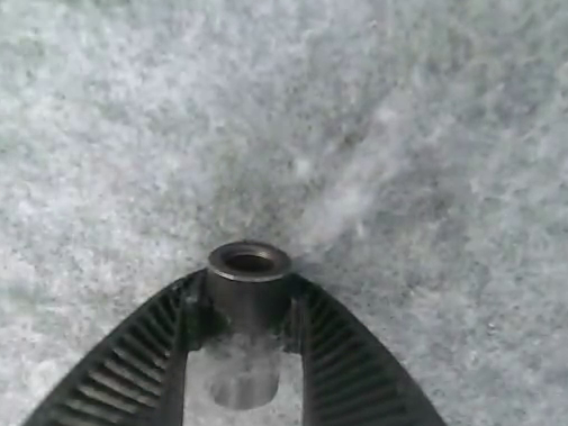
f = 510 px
[request] In this picture, how far from the camera is the sleeve located at (x=248, y=265)? Answer in millimetres.
[reply] 110 mm.
[request] What is the distance between the camera and pixel (x=332, y=227)? Answer in millimetres.
[reply] 115 mm.
[request] how far away is pixel (x=9, y=54) from the camera in this shot
Answer in millimetres.
[reply] 102 mm.
